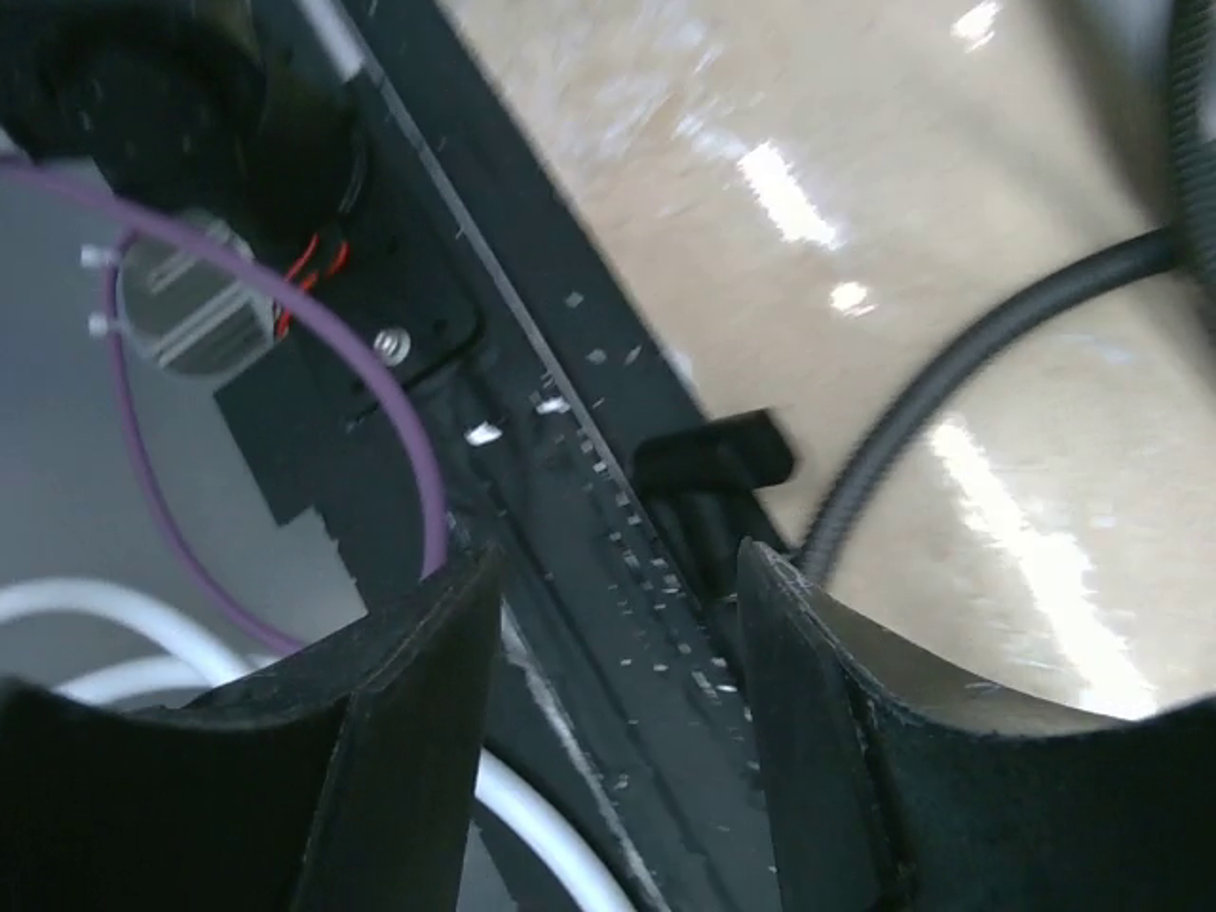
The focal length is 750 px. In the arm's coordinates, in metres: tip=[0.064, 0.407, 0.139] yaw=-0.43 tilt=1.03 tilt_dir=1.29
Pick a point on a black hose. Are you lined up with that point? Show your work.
Black hose: pixel (1150, 255)
Spot straight below the gripper: (701, 563)
Gap right in the picture ≈ 0.146 m
Gap up in the picture ≈ 0.095 m
Picture right, in the arm's axes = (cos(yaw), sin(yaw)) = (cos(-0.43), sin(-0.43)) = (0.909, -0.417)
Picture up, in the arm's axes = (-sin(yaw), cos(yaw)) = (0.417, 0.909)
Move = gap right * picture right + gap up * picture up = 0.146 * (0.909, -0.417) + 0.095 * (0.417, 0.909) = (0.172, 0.025) m
Goal = tip + move = (0.064, 0.407) + (0.172, 0.025) = (0.236, 0.432) m
Distance to move = sqrt(0.172^2 + 0.025^2) = 0.174 m
Lined up (within 0.02 m)? 0.174 >= 0.02, so no
